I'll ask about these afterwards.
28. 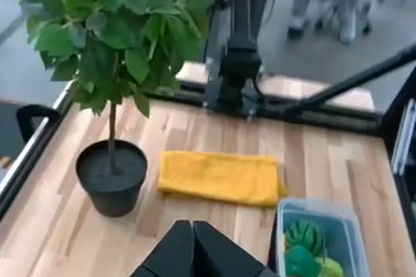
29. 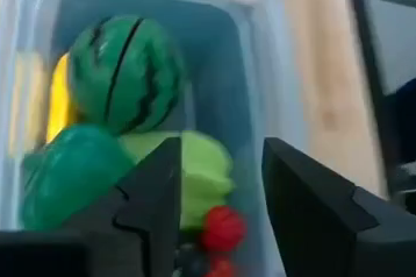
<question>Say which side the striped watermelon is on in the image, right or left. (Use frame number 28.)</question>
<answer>Right</answer>
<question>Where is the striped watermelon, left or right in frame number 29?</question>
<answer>Left</answer>
